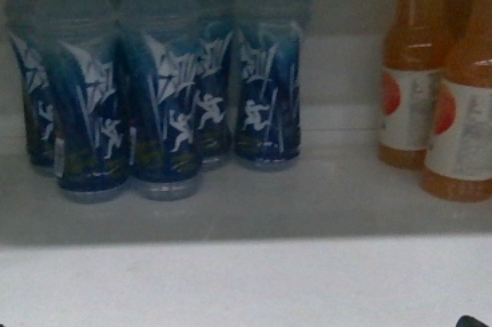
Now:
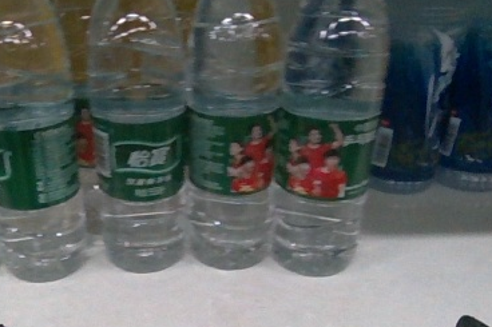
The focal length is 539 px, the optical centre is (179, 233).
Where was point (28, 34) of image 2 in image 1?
out of view
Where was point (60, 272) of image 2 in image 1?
out of view
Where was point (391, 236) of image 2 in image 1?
[23, 248]
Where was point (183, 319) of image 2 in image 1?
out of view
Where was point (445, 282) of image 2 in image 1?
[24, 294]
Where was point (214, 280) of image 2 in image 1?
out of view
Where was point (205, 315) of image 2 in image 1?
out of view
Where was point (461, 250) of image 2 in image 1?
[78, 261]
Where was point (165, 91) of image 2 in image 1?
out of view
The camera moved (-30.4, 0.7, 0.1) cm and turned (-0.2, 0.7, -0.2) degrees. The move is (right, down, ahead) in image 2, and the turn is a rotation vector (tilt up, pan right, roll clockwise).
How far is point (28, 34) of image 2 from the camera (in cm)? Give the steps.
Same point in image 1: out of view, so can't triangulate
Depth by eye ≈ 31.7 cm
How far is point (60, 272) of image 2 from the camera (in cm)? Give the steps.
Same point in image 1: out of view, so can't triangulate
Depth by eye ≈ 38.8 cm
